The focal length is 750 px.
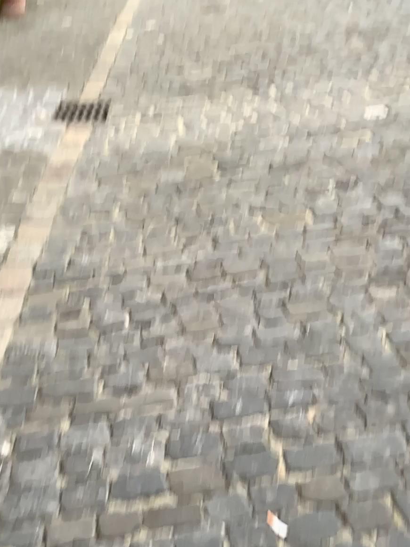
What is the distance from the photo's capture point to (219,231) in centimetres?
341

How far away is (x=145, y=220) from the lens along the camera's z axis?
3.59m

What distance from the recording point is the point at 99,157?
4410 millimetres

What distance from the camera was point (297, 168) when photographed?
4.03 meters

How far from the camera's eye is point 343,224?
3.36m

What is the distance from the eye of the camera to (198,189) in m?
3.88

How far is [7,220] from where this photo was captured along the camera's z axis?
11.9 feet
